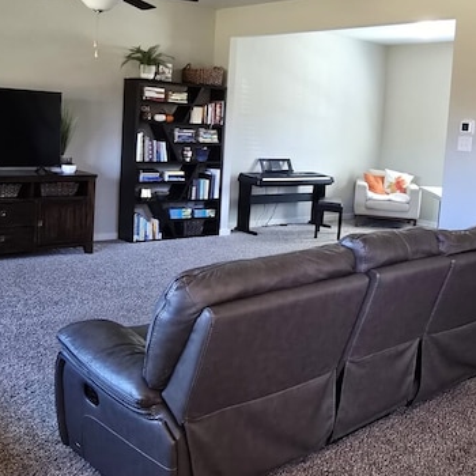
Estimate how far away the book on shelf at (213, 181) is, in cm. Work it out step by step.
Endpoints: (212, 168), (212, 199)
Physical span ≈ 35.1 cm
Span in the image = 199 - 168 = 31 px
Focal length ≈ 630 px
Distance = focal length × physical span / span in the image = 630 × 35.1 / 31 = 713.3 cm
